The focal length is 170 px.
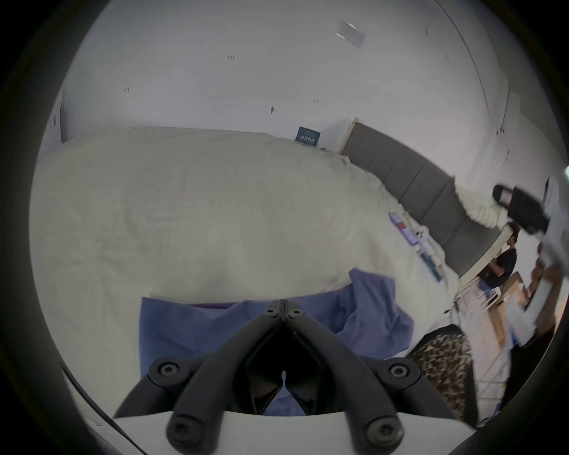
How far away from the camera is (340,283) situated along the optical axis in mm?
307

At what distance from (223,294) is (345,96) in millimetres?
1375

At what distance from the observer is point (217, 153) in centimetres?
53.6

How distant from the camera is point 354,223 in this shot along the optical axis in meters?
0.473

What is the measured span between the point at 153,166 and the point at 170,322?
0.439 meters

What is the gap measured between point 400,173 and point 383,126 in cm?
82.1

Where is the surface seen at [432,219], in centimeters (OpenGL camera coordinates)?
(65.5, 3.9, -55.6)

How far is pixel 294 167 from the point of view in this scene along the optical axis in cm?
63.1

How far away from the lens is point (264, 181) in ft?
1.570

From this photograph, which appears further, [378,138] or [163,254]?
[378,138]

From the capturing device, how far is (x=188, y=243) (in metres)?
0.255

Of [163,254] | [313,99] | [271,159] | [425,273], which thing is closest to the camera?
[163,254]

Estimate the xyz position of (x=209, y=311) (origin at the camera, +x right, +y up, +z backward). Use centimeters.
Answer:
(-9.0, -10.0, -17.2)

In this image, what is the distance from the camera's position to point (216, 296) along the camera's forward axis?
21.3 cm

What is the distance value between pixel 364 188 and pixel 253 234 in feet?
2.022

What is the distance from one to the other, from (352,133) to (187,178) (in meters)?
1.141

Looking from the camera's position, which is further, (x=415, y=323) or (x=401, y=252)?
(x=401, y=252)

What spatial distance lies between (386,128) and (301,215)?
1.465 m

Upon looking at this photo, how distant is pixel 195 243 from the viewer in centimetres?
26.0

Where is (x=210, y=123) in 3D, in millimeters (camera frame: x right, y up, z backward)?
(-459, 647, -846)

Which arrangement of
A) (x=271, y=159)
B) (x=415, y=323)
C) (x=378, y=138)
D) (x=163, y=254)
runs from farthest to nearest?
(x=378, y=138) > (x=271, y=159) > (x=415, y=323) > (x=163, y=254)

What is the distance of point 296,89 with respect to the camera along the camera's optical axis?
83.7 centimetres

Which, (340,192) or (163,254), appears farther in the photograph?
(340,192)
